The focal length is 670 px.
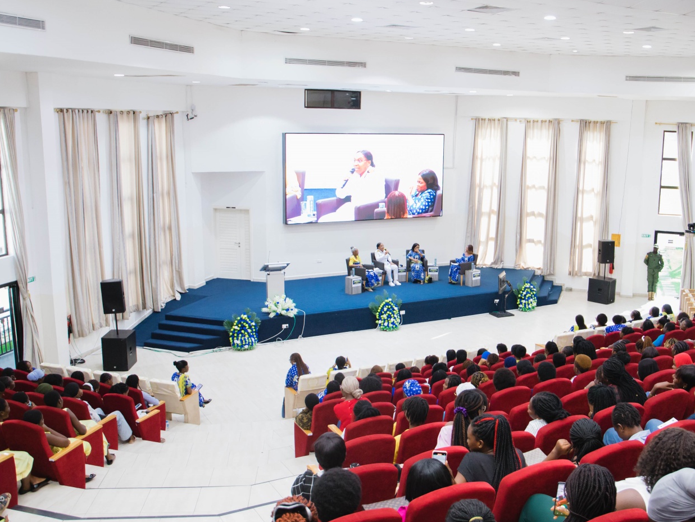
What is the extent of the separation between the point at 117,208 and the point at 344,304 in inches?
194

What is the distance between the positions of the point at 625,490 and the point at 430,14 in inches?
356

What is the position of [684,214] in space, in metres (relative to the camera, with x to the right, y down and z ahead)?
(8.47, -1.18, 16.09)

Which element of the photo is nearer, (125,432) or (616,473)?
(616,473)

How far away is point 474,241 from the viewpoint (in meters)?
18.4

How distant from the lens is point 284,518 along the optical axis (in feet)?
7.60

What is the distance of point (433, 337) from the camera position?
13995 millimetres

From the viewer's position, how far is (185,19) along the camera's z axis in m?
12.1

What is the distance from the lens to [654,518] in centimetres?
235

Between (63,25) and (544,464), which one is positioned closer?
(544,464)

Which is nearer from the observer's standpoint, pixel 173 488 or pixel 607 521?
pixel 607 521

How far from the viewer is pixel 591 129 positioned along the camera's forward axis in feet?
55.2

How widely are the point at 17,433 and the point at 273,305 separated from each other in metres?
7.98

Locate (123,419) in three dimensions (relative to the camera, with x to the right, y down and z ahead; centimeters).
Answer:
(-256, 184, 804)

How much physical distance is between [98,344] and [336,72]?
284 inches

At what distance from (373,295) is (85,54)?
7.96 metres

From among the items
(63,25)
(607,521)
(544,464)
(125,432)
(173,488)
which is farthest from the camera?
(63,25)

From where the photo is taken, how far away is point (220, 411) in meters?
10.5

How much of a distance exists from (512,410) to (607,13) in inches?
257

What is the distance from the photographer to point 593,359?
7304 mm

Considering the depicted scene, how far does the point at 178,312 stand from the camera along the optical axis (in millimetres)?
14218

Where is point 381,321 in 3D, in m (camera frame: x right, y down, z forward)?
(0.77, 1.31, 14.46)

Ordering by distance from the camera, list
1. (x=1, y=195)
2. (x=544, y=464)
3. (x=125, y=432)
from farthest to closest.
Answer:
(x=1, y=195) → (x=125, y=432) → (x=544, y=464)
